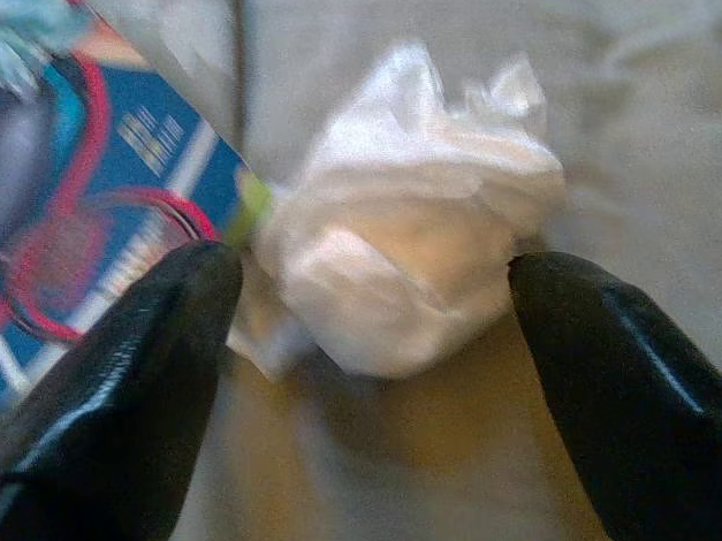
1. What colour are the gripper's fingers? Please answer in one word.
Black
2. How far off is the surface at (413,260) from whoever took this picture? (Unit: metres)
0.092
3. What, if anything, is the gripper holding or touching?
The gripper appears to have a crumpled, whitish piece of material between its fingers.
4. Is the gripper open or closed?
Open
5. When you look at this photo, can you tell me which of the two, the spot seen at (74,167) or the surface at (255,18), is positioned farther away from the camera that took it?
surface at (255,18)
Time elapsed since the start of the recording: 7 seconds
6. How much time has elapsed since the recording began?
7 seconds
